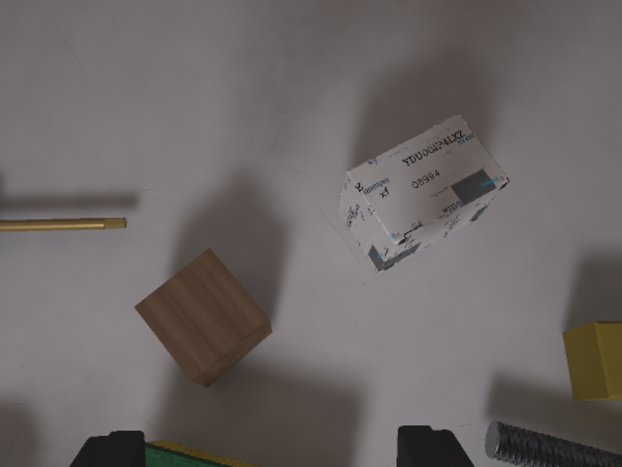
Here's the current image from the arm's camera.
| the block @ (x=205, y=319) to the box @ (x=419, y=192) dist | 4 in. |
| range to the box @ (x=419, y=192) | 9 in. |
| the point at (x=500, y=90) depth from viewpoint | 12 in. |
